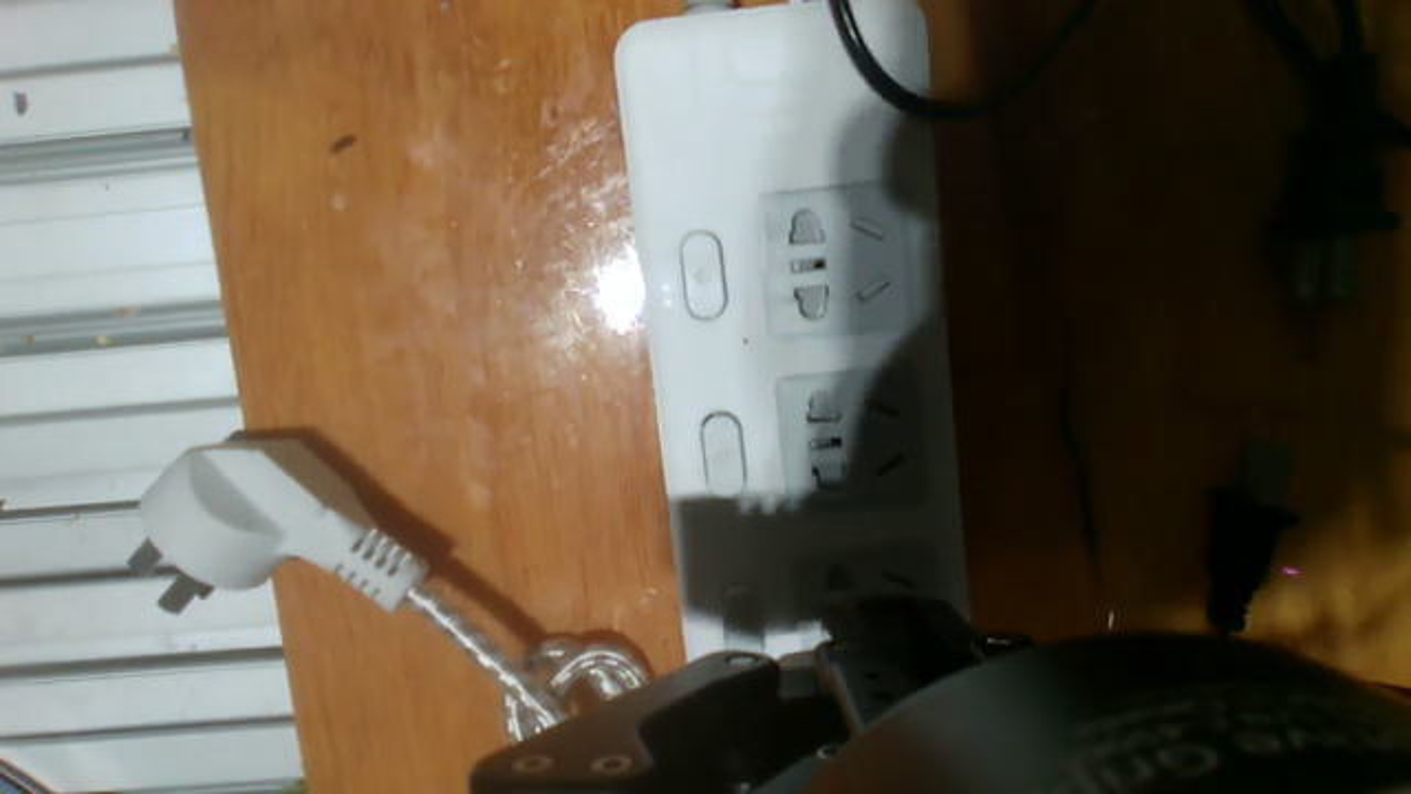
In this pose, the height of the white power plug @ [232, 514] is 4 cm.
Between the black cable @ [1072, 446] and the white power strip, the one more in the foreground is the white power strip.
